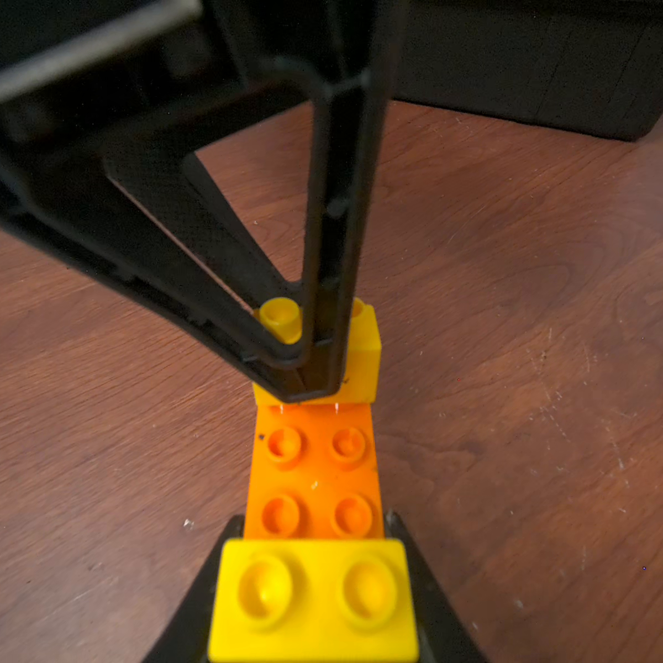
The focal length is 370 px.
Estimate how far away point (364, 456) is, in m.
0.09
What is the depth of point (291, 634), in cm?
6.0
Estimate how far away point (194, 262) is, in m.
0.07
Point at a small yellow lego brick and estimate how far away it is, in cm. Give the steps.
Location: (312, 599)
Edges: (215, 601), (411, 601)
Apparent span = 411 − 215 = 196 px
Real span ≈ 3.3 cm
Depth = focal length × real span ÷ apparent span = 370 × 3.3 ÷ 196 = 6.2 cm
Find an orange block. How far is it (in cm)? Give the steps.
Location: (312, 484)
Edges: (251, 471), (377, 471)
Apparent span = 377 − 251 = 126 px
Real span ≈ 3.0 cm
Depth = focal length × real span ÷ apparent span = 370 × 3.0 ÷ 126 = 8.8 cm
